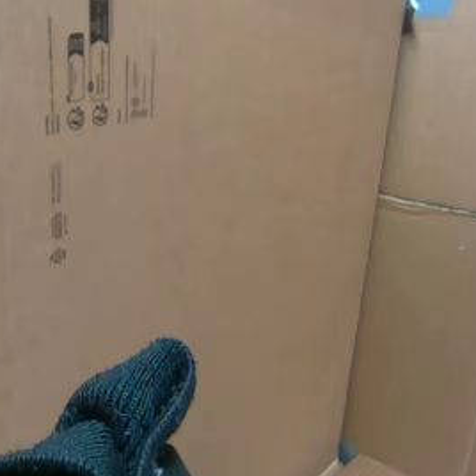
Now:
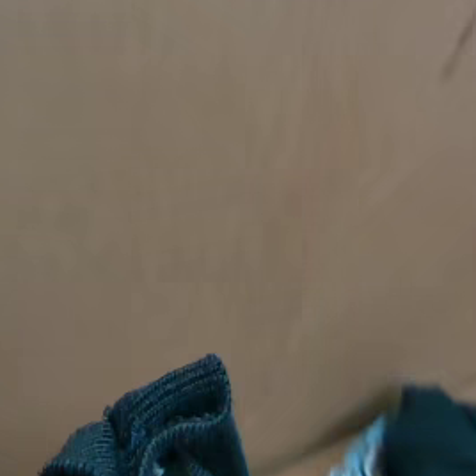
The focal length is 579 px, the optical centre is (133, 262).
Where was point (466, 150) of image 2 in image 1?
[132, 311]
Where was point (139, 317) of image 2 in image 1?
out of view
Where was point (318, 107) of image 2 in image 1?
out of view
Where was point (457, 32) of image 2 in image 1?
[44, 227]
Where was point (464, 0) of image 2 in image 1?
[32, 201]
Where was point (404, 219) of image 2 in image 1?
hidden
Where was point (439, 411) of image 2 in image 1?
out of view
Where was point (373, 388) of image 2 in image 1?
out of view
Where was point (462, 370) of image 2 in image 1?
out of view
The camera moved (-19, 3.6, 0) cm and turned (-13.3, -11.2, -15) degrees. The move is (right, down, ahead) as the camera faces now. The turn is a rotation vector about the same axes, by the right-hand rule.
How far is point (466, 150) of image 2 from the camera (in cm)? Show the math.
Same point in image 1: (132, 311)
Lens distortion: small
Without the rotation = (132, 311) rotated by (13.3, 11.2, 15) degrees = (251, 190)
Disparity in x = 251 − 466 = -215 px
Pixels from centre = 251 − 133 = 118 px
Depth = (focal length × move right − pixels from centre × move ahead) / disparity = (579 × (-19) − 118 × 0) / (-215) = (-11001 − 0) / (-215) = -11001 / (-215) = 51.2 cm
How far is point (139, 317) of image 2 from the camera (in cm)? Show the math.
Same point in image 1: out of view, so can't triangulate
Depth by eye ≈ 42.3 cm
